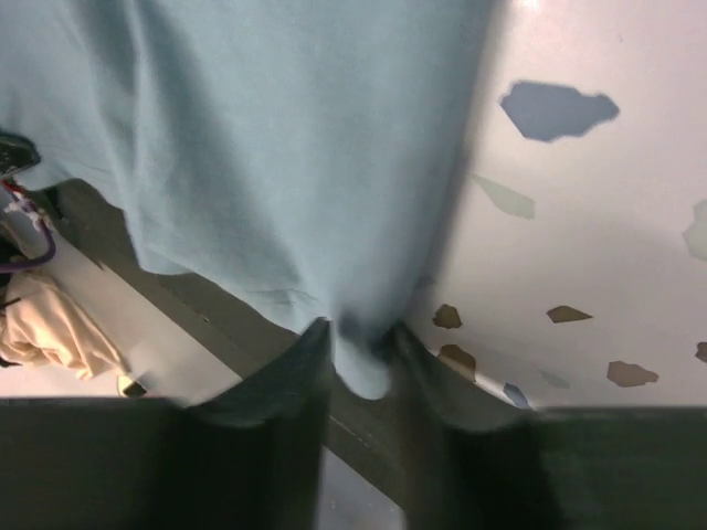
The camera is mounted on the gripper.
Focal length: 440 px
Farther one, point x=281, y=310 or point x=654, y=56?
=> point x=281, y=310
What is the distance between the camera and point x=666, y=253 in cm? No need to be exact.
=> roughly 8 centimetres
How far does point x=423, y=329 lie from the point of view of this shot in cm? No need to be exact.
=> roughly 14 centimetres
